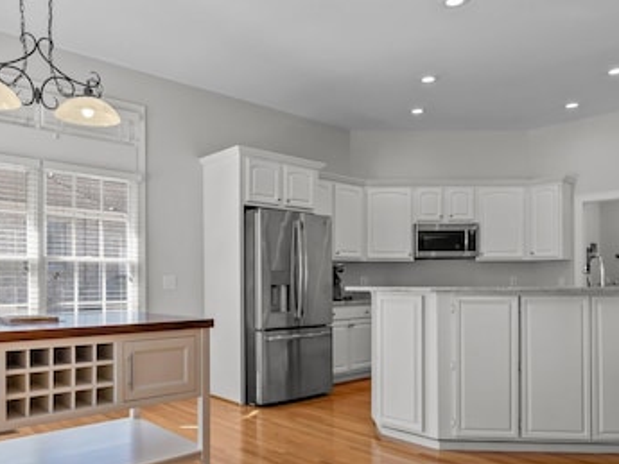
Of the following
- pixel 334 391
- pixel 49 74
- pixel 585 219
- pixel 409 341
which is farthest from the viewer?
pixel 585 219

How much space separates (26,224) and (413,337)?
3.12 meters

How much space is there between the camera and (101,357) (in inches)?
99.4

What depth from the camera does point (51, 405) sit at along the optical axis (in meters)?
2.30

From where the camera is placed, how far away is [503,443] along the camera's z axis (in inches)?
133

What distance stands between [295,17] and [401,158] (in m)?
3.36

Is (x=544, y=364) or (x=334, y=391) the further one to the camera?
(x=334, y=391)

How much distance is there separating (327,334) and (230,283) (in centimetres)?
113

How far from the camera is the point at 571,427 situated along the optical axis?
3.32 m

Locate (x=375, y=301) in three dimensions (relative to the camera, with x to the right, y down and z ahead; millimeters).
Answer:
(475, 521, 3852)

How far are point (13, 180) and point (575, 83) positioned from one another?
5.17 m

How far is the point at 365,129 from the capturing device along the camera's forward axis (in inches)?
276

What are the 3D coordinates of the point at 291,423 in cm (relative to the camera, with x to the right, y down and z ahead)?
(-15, 154, 409)

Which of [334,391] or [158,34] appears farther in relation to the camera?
[334,391]

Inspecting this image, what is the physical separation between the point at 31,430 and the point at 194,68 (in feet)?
10.9

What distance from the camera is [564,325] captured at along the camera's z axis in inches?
133

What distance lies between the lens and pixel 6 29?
4.07 m

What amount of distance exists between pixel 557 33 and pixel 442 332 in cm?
257

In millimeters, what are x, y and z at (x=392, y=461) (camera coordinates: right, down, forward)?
(507, 1430, 3188)

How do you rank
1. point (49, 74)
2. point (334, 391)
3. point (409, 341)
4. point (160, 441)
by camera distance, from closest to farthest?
1. point (160, 441)
2. point (409, 341)
3. point (49, 74)
4. point (334, 391)

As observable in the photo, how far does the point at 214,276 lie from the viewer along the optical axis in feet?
16.6

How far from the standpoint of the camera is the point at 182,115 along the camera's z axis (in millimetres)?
5190
